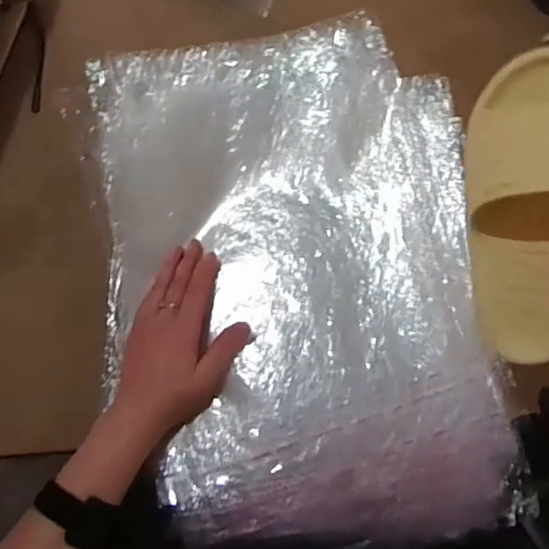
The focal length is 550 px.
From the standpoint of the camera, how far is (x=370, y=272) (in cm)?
52.7

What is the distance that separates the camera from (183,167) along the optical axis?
21.69 inches

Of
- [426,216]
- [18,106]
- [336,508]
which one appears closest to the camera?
[336,508]

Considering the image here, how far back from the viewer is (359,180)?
555mm

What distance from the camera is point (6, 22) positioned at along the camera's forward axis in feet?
2.02

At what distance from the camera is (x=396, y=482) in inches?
19.00

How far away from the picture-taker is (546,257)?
0.44m

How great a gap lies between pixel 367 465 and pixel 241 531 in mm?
120

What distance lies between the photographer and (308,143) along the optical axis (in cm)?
56.5

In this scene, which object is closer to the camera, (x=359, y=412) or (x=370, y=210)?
(x=359, y=412)

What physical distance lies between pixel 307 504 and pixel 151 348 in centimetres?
18.9

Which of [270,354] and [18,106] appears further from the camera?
[18,106]

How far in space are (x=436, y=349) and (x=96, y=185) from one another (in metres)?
0.36

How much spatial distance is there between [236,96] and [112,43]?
0.687ft

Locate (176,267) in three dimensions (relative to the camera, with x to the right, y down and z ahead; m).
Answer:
(-0.093, -0.008, 0.524)

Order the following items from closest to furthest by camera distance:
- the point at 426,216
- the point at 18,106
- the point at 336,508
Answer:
the point at 336,508 < the point at 426,216 < the point at 18,106

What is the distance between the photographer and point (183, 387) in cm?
48.2

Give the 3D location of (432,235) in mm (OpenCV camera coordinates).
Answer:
(157, -39, 535)

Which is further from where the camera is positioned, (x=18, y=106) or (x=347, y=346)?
(x=18, y=106)

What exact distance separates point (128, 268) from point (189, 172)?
4.50 inches

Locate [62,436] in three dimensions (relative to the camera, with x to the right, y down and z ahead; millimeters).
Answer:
(-203, 154, 541)

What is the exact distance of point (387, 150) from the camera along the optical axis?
1.825ft

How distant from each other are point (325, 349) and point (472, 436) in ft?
0.49
